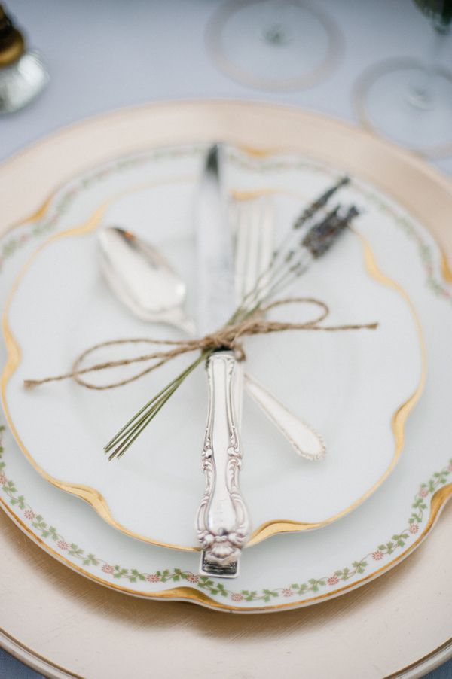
### Edge to edge, how wide is the silverware set at column 220, row 298?
about 10.6 centimetres

### Which is the longer object end to end, the silver spoon at column 166, row 308 or the silver knife at column 223, row 385?
the silver knife

### What's the overall length of the lavender sprig at column 258, row 296?
about 19.3 centimetres

### How long is the silverware set at column 220, row 298 please?
about 22.1 centimetres

